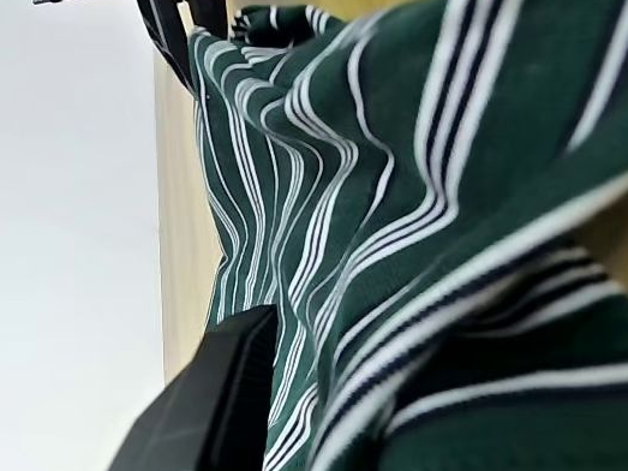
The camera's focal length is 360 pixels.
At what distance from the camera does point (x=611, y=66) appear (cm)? 6.7 cm
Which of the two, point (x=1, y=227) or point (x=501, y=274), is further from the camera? point (x=1, y=227)
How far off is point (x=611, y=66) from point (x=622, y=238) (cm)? 3.0 cm
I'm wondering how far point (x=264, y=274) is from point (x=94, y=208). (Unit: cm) 70.4 cm
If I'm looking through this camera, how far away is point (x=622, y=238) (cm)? 6.3 cm
